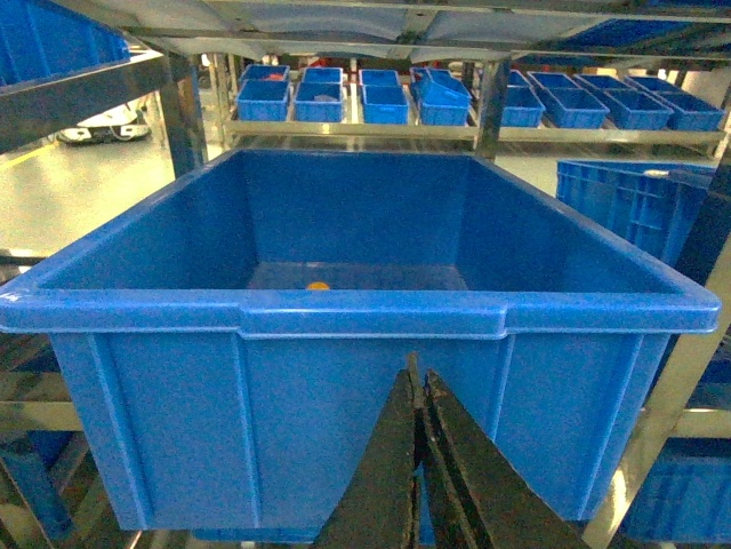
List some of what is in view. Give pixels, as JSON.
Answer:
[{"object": "small orange-yellow block", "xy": [319, 287]}]

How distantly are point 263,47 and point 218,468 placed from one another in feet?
2.462

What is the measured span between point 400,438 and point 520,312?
0.153 m

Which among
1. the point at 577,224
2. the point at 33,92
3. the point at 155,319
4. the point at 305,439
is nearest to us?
the point at 155,319

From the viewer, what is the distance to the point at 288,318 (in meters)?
0.208

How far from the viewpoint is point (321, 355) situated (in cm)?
22.5

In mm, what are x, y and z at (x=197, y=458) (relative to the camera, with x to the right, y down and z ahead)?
(-99, 97, 257)

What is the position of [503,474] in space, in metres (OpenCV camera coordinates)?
(0.019, 0.029, 0.070)

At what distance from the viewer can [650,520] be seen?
73.3 cm

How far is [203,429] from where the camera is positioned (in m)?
0.246

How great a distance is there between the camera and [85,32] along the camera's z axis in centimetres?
68.6

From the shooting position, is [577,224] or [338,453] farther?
[577,224]

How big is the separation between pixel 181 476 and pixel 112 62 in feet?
2.497

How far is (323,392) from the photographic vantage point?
0.776 ft

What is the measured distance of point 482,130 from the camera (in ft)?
3.261

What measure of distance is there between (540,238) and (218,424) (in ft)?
0.999

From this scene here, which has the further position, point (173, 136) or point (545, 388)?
point (173, 136)

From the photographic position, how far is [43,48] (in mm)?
612
